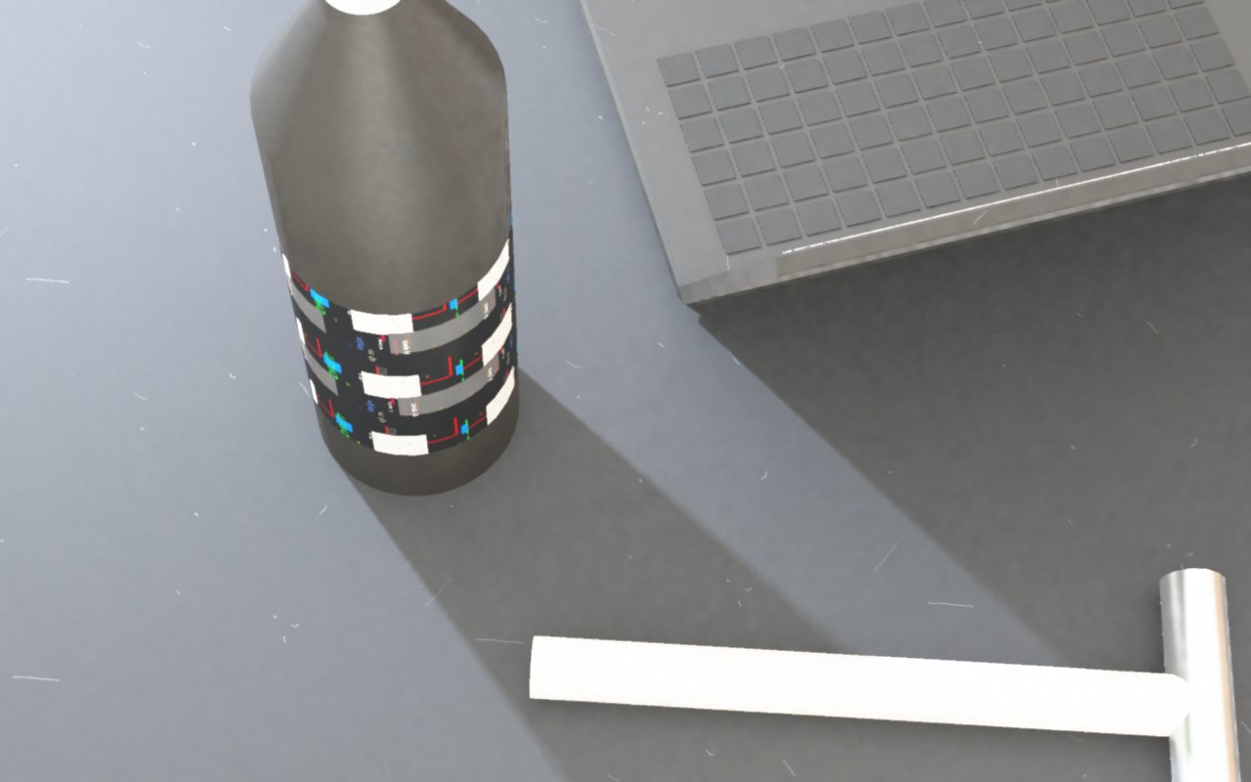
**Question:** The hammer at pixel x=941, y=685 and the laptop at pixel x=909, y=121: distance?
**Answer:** 28.1 centimetres.

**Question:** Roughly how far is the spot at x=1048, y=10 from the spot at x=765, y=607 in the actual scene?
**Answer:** 33.6 centimetres.

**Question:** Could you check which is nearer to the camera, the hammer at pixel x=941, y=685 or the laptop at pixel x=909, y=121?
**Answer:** The hammer.

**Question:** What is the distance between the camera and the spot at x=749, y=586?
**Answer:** 92.9 centimetres.

